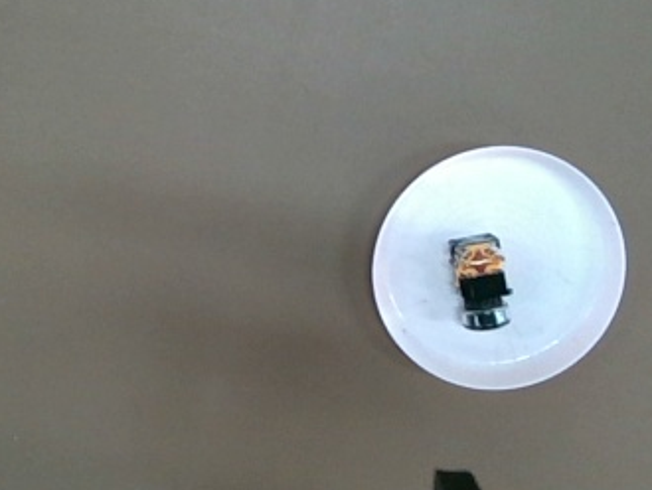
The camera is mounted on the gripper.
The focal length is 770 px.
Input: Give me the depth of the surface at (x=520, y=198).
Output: 0.581 m.
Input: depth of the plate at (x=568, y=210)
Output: 0.582 m.
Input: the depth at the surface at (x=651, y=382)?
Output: 0.619 m.
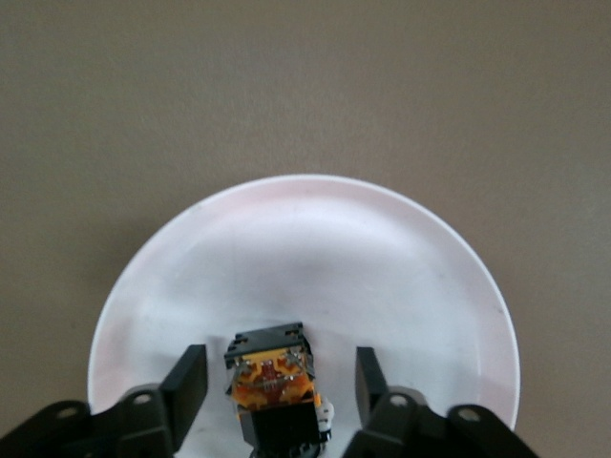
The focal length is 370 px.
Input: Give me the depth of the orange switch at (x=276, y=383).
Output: 0.148 m.
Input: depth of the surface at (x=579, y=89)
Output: 0.173 m.
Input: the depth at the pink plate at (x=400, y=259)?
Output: 0.167 m.
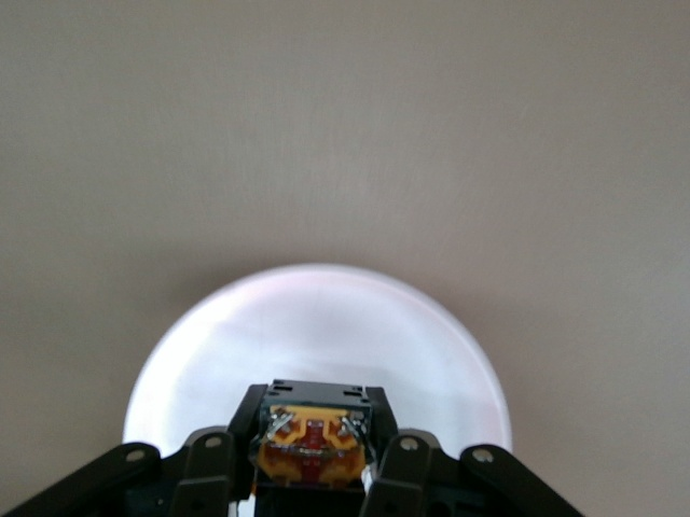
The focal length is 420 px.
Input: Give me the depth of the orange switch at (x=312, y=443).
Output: 0.125 m.
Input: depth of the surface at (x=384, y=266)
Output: 0.215 m.
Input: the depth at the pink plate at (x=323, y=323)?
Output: 0.210 m.
